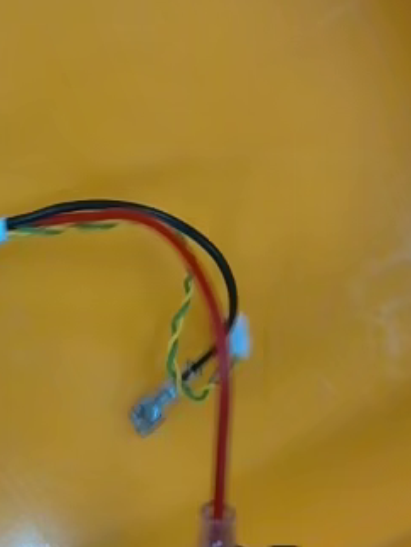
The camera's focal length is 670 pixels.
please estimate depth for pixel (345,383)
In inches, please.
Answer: 6.8
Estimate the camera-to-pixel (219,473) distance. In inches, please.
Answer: 6.9
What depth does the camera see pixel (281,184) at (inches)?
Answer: 6.1
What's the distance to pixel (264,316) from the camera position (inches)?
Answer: 6.5
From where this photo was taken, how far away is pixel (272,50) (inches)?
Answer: 5.7
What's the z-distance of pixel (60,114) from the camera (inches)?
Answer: 5.6
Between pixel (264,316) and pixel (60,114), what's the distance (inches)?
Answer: 2.7
